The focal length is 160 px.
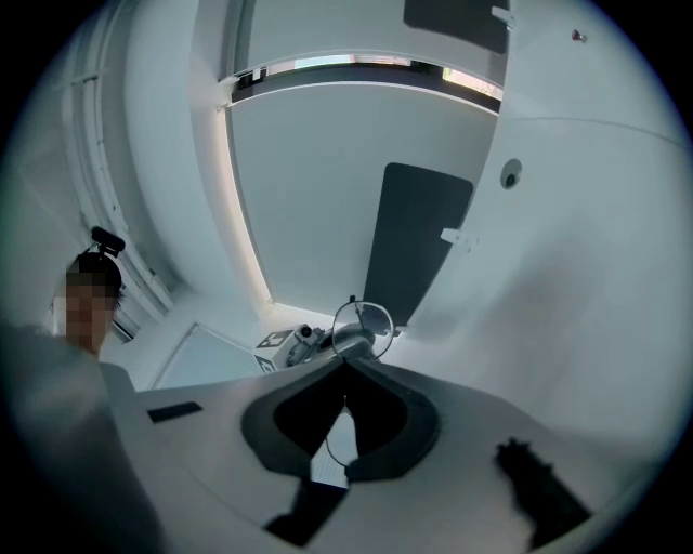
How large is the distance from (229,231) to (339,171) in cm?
63.7

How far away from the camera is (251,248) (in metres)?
0.888

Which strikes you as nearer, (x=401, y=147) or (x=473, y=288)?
(x=473, y=288)

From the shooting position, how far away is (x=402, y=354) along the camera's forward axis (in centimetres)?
73.1

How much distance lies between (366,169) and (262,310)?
1.094 m

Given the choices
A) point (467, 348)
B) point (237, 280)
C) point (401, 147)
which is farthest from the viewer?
point (237, 280)

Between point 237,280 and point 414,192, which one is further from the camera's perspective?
point 237,280

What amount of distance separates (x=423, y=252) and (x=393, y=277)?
0.463ft

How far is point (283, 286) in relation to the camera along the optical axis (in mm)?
1037

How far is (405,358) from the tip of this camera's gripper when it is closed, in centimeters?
69.9

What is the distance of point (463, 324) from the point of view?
1.099 ft

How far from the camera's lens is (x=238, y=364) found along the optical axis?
3.117 feet

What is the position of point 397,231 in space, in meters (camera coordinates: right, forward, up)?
(0.143, 0.460, 0.137)

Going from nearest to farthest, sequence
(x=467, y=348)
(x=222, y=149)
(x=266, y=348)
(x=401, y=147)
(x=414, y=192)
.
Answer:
(x=266, y=348), (x=467, y=348), (x=414, y=192), (x=401, y=147), (x=222, y=149)

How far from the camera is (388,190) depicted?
391 millimetres

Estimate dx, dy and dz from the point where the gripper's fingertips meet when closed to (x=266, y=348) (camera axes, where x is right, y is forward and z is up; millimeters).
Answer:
(-120, 117, -57)

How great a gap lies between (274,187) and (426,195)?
2.025ft

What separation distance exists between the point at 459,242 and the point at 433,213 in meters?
0.119

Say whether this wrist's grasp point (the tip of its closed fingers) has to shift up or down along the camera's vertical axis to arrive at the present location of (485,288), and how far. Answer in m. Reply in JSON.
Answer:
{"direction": "up", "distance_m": 0.030}

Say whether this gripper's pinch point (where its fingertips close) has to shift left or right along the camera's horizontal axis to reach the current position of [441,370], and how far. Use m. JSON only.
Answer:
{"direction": "right", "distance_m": 0.255}

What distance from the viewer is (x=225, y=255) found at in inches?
29.98

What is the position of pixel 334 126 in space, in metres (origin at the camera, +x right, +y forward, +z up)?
(-0.053, 0.447, 0.531)

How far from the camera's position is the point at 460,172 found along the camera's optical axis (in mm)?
428

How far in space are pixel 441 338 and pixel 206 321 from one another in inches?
65.05

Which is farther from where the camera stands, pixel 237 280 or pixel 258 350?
pixel 237 280

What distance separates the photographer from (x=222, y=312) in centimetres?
114.3

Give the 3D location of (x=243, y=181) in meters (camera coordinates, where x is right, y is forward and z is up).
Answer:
(-0.508, 0.632, 0.462)
